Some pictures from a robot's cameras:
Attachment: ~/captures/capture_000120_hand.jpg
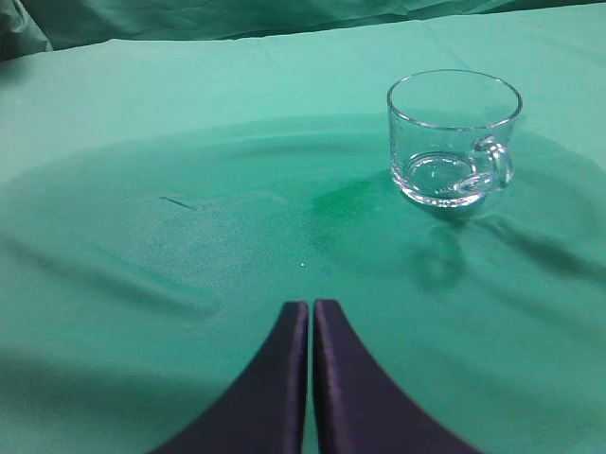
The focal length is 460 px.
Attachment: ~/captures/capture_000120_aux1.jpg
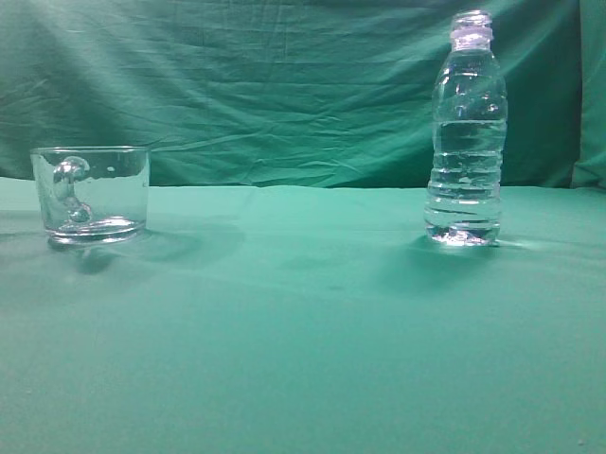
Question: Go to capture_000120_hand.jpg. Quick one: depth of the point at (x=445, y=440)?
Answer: Maybe 6.4 centimetres.

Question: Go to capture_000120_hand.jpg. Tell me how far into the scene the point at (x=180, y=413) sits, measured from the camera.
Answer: Looks like 23.7 centimetres.

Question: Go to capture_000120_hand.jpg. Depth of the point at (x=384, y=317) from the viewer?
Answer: Roughly 27.4 centimetres.

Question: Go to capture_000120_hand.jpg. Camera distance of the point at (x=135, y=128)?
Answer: It's about 46.5 centimetres away.

